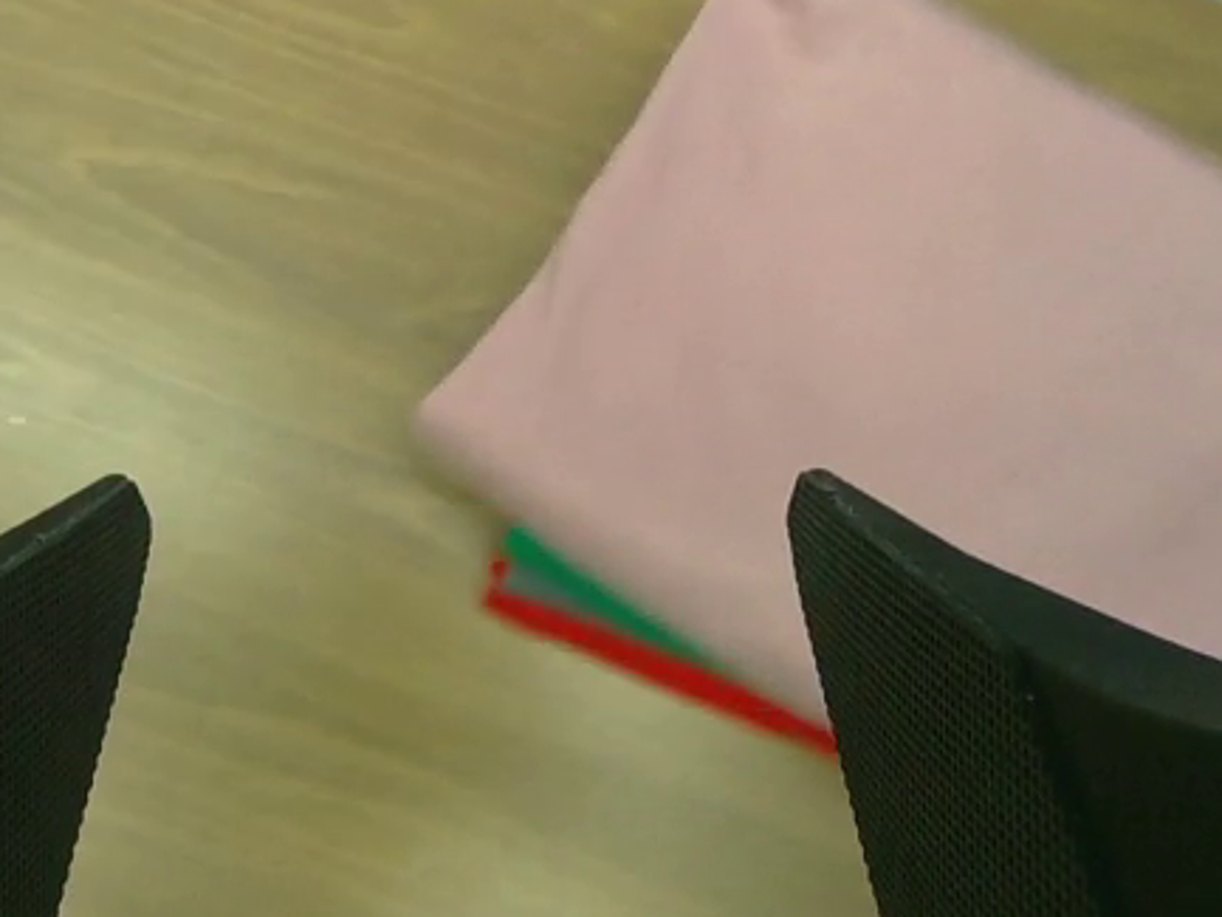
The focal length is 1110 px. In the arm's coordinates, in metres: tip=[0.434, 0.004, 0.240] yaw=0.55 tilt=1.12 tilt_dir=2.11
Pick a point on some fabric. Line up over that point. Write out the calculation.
Fabric: pixel (879, 255)
Spot straight below the gripper: (471, 577)
Offset right in the picture ≈ 0.116 m
Offset up in the picture ≈ 0.085 m
Picture right, in the arm's axes = (cos(yaw), sin(yaw)) = (cos(0.55), sin(0.55)) = (0.853, 0.523)
Picture up, in the arm's axes = (-sin(yaw), cos(yaw)) = (-0.523, 0.853)
Move = offset right · picture right + offset up · picture up = 0.116 · (0.853, 0.523) + 0.085 · (-0.523, 0.853) = (0.054, 0.133) m
Goal = tip + move = (0.434, 0.004) + (0.054, 0.133) = (0.488, 0.137) m
Distance to move = √(0.054² + 0.133²) = 0.144 m
Lined up before moving (within 0.02 m)? 0.144 ≥ 0.02, so no
